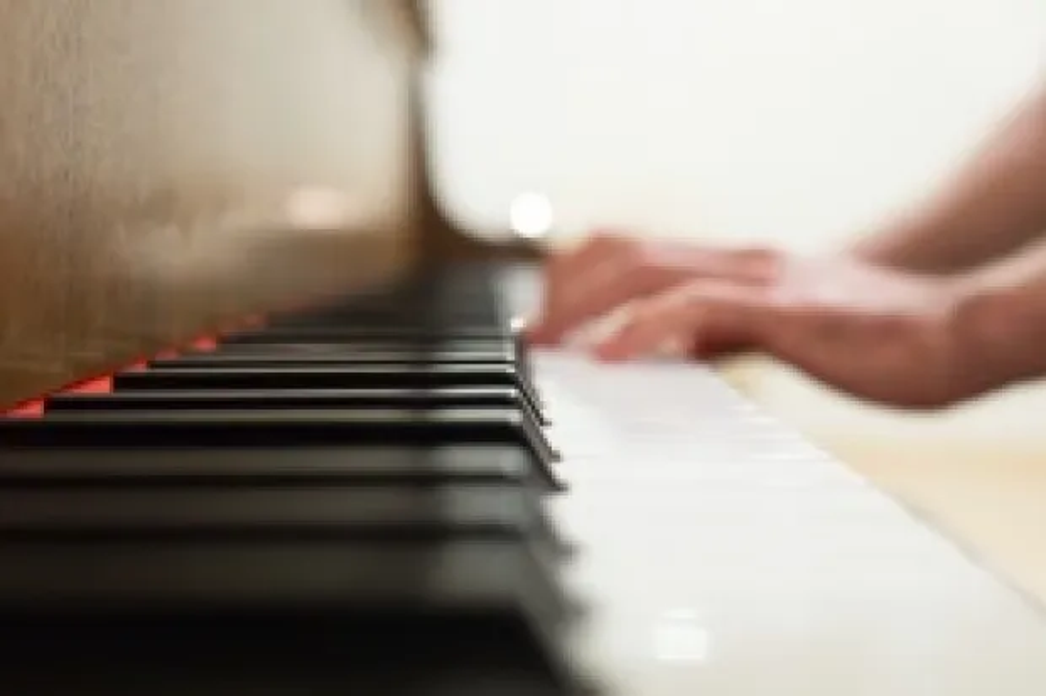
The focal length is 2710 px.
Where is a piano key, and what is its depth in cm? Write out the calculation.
Pixel: (292, 398)
Opposite edges: (44, 403), (540, 413)
Apparent size = sqrt((540 - 44)**2 + (413 - 403)**2) = 496 px
Real size ~ 9.3 cm
Distance from the camera = focal length * real size / apparent size = 2710 * 9.3 / 496 = 50.8 cm
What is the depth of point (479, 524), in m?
0.42
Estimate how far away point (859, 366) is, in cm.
75.9
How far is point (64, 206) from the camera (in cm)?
49.4
